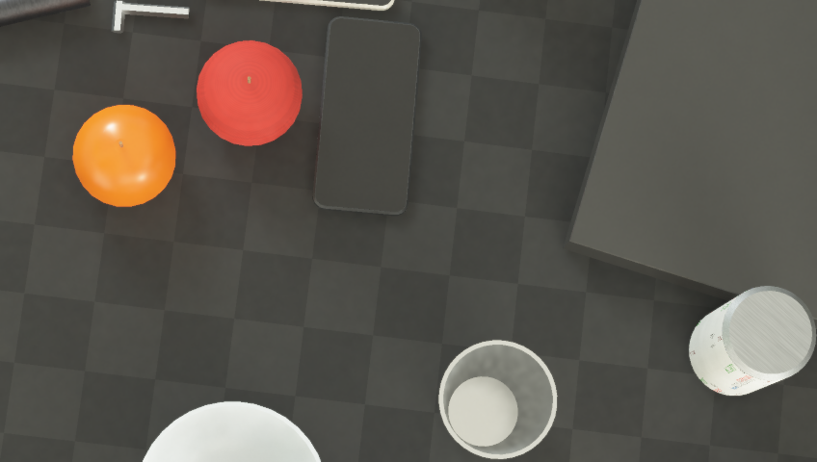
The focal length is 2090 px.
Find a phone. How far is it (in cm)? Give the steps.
Pixel: (367, 116)
Endpoints: (359, 211), (376, 20)
Size in pixels = sqrt((376 - 359)^2 + (211 - 20)^2) = 192 px
Real size ≈ 14.8 cm
Depth = focal length * real size / size in pixels = 2090 * 14.8 / 192 = 161.1 cm
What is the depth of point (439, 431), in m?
1.536
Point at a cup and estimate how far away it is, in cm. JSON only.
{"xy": [497, 399], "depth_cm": 153.9}
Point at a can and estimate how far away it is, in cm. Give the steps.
Pixel: (752, 341)
Endpoints: (728, 301), (776, 381)
Size in pixels = sqrt((776 - 728)^2 + (381 - 301)^2) = 93 px
Real size ≈ 6.4 cm
Depth = focal length * real size / size in pixels = 2090 * 6.4 / 93 = 143.8 cm
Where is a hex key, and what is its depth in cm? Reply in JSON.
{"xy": [144, 11], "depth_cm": 156.6}
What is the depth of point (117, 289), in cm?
153.7
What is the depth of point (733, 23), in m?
1.569
